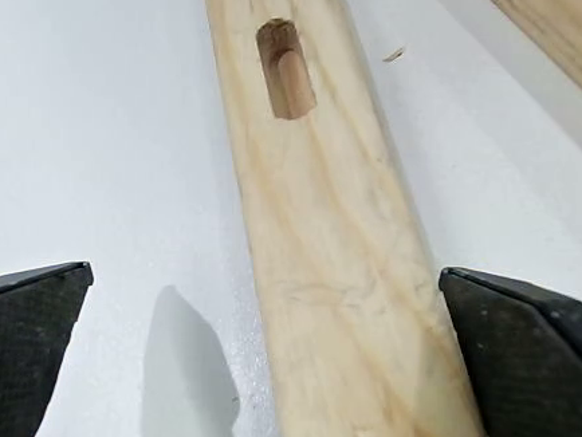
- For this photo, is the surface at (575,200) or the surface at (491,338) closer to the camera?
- Going with the surface at (491,338).
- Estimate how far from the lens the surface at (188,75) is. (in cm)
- It's roughly 15.0 centimetres from the lens.
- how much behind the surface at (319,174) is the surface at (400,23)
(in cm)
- About 4.3 centimetres.
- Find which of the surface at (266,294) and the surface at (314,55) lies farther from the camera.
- The surface at (314,55), by depth.
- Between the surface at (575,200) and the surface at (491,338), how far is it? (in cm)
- My estimate is 6.4 centimetres.
